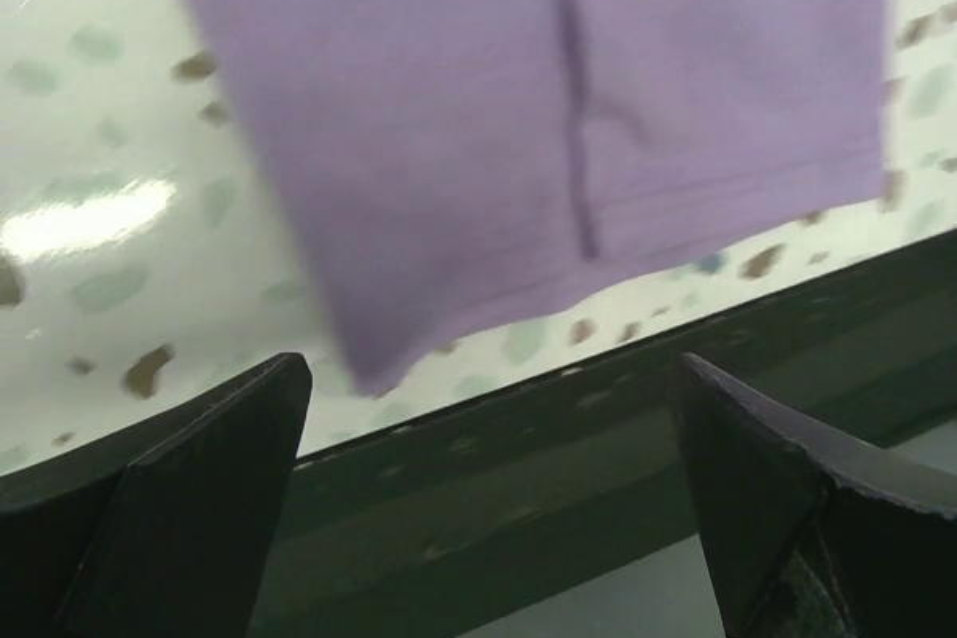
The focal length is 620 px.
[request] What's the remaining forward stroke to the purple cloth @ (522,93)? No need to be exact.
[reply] Approximately 9 centimetres.
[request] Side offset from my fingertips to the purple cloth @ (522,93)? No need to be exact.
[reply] Right 1 centimetre.
